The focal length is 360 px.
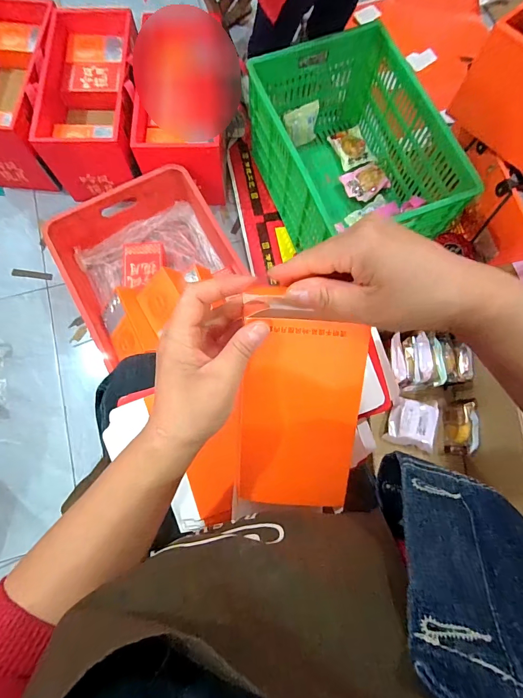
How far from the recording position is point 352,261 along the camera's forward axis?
215mm

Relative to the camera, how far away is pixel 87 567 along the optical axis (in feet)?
0.733

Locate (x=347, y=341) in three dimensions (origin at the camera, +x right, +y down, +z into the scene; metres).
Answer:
(0.064, -0.005, 0.263)

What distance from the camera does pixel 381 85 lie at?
0.871 metres

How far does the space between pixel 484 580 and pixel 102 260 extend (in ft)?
3.150

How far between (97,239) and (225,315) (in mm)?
708

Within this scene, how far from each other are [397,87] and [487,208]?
0.355 meters

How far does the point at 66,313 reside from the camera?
35.14 inches

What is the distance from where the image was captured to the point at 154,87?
3.030 ft

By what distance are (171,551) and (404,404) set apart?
70.2 cm

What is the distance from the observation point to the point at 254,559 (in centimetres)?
20.9

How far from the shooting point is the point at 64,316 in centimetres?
88.9

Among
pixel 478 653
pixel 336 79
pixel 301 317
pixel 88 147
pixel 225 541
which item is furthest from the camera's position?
pixel 336 79

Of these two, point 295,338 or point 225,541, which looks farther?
point 295,338

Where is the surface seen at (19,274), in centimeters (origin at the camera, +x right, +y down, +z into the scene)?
(-63.3, -19.6, 93.0)

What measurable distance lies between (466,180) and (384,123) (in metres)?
0.344

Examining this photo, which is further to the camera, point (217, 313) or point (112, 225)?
point (112, 225)

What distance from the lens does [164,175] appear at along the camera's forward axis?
842mm

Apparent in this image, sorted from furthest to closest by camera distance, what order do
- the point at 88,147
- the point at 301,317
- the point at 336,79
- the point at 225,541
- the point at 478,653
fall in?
the point at 336,79 → the point at 88,147 → the point at 301,317 → the point at 225,541 → the point at 478,653

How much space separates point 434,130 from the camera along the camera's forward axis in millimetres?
757

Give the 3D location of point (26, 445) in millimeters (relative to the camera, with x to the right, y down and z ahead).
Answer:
(-530, 217, 802)

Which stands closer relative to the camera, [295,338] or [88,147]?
[295,338]

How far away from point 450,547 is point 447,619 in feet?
0.114
